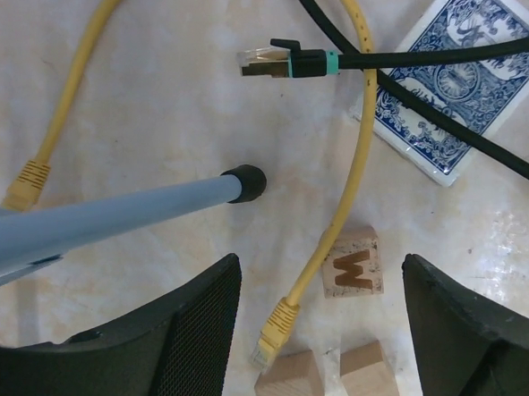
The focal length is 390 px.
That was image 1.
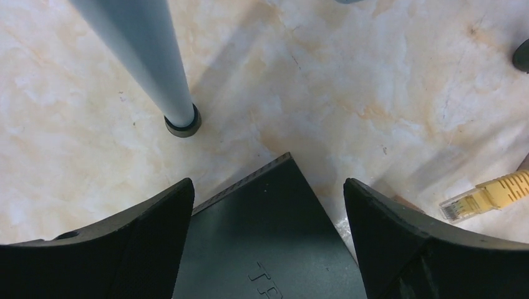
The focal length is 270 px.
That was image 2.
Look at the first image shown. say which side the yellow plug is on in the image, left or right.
left
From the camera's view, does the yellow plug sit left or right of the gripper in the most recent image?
right
